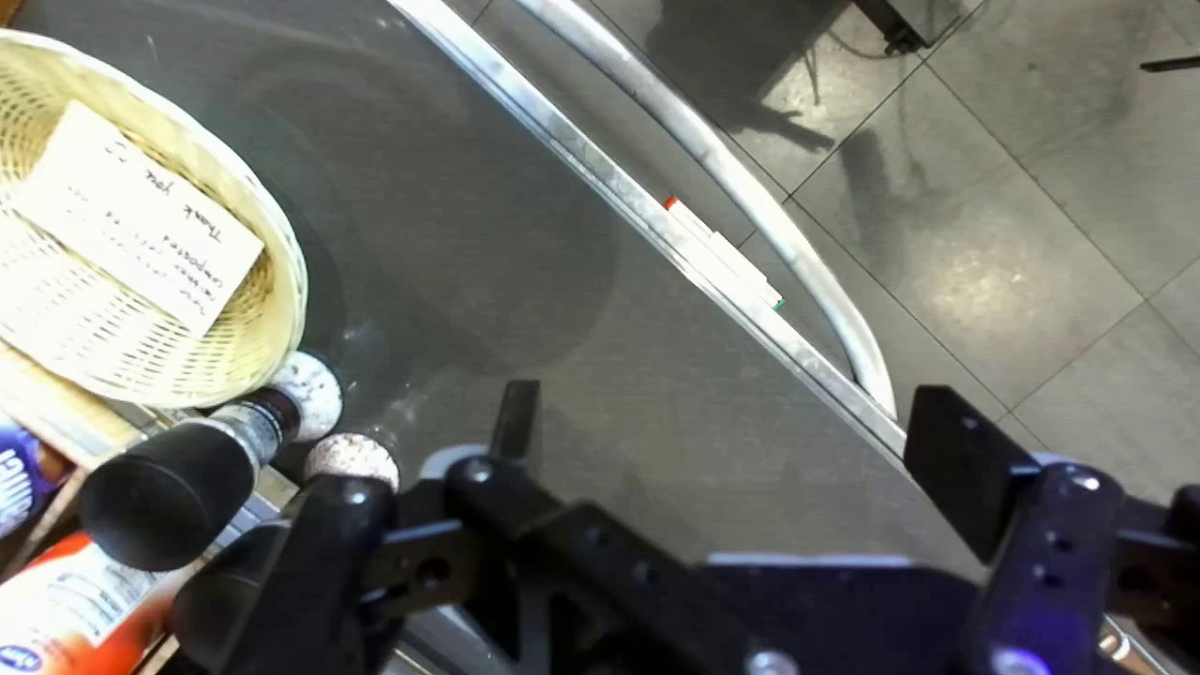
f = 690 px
(1) distance camera the bottle seen at column 85, row 606
(in mm) Use a full sentence.
Solution: The camera depth at the bottle seen at column 85, row 606 is 330mm.
(2) How far is it from the bottle seen at column 85, row 606 over to the pale yellow woven basket seen at column 89, row 329? (in mm) Use a full sentence.
Solution: The bottle seen at column 85, row 606 and the pale yellow woven basket seen at column 89, row 329 are 148mm apart.
(3) would the handwritten note seen at column 123, row 209 be more than 200mm across
(Y/N)
Solution: N
(4) How far away from the viewer does the handwritten note seen at column 123, row 209 sit? (in mm) Use a full sentence.
Solution: In this image, the depth of the handwritten note seen at column 123, row 209 is roughly 395mm.
(5) i need the depth for the pale yellow woven basket seen at column 89, row 329
(in mm) Use a full sentence.
Solution: From the lens, the pale yellow woven basket seen at column 89, row 329 is about 382mm away.
